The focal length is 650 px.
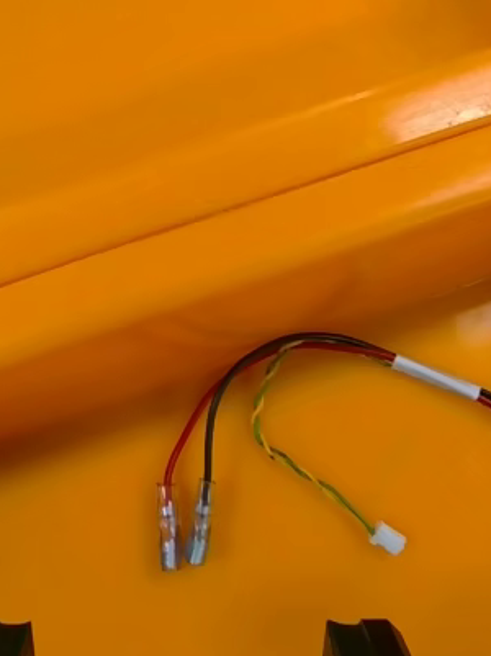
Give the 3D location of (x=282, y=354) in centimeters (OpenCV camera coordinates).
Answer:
(1.0, 0.7, 18.1)

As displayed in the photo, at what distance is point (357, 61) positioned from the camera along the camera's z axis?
8.06 inches

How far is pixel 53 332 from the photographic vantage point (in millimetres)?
117

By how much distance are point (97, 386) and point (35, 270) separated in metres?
0.043

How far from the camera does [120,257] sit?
12.1cm

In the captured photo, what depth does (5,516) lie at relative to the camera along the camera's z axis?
0.557 feet

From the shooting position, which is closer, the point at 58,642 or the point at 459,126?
the point at 459,126

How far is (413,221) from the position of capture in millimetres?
125

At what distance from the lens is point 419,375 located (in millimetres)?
183

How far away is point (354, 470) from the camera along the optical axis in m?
0.179

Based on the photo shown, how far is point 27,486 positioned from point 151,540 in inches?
1.46

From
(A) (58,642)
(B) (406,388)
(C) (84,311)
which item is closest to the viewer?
(C) (84,311)

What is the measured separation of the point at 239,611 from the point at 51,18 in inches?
7.35

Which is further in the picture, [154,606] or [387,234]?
[154,606]

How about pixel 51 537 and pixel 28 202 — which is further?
pixel 51 537

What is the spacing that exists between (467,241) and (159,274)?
2.78 inches

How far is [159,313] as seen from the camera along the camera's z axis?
0.120m

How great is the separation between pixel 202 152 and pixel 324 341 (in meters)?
0.074

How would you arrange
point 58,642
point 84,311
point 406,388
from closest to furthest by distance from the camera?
point 84,311 < point 58,642 < point 406,388

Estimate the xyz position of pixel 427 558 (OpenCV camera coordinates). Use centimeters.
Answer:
(4.8, 6.1, 17.6)

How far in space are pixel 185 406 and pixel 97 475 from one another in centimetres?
3.1

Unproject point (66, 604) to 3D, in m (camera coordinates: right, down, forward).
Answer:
(-0.047, 0.073, 0.166)

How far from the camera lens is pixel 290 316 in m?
0.156
